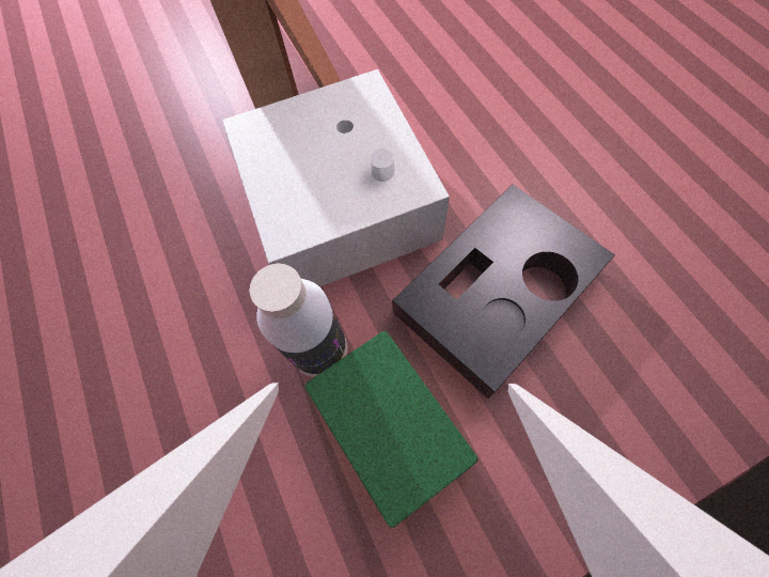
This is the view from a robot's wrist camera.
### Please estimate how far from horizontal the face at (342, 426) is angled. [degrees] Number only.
0

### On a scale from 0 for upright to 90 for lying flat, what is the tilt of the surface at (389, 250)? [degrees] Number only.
0

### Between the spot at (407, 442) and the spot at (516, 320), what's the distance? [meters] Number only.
0.13

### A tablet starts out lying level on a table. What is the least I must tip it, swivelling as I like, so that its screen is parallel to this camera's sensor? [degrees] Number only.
24

